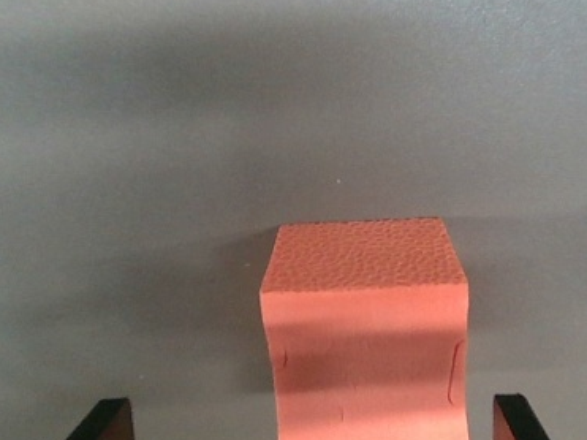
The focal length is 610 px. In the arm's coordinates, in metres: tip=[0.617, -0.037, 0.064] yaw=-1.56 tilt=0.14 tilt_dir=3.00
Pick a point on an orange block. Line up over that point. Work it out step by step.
Orange block: at (366, 344)
Spot straight below the gripper: (319, 368)
Gap right in the picture: about 0.014 m
Gap up in the picture: about 0.008 m
Picture right, in the arm's axes = (cos(yaw), sin(yaw)) = (cos(-1.56), sin(-1.56)) = (0.011, -1.000)
Picture up, in the arm's axes = (-sin(yaw), cos(yaw)) = (1.000, 0.011)
Move = gap right * picture right + gap up * picture up = 0.014 * (0.011, -1.000) + 0.008 * (1.000, 0.011) = (0.008, -0.014) m
New position = tip + move = (0.617, -0.037) + (0.008, -0.014) = (0.625, -0.051) m
Length of the move = sqrt(0.008^2 + (-0.014)^2) = 0.016 m
Lined up before moving (within 0.02 m)? 0.016 < 0.02, so yes
